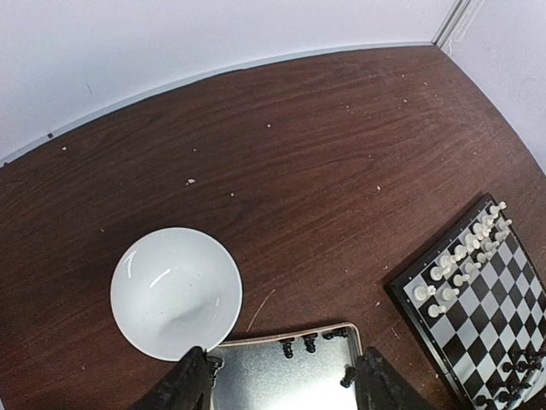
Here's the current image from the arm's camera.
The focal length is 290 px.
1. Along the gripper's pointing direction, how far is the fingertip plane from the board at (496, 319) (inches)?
6.4 in
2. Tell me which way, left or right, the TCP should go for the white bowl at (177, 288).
left
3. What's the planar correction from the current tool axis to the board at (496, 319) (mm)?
right: 305 mm; down: 180 mm
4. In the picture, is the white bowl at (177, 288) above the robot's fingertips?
yes
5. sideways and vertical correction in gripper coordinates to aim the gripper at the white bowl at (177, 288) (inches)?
left: 4.4 in; down: 4.0 in
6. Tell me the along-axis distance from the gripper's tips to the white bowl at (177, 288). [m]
0.161 m
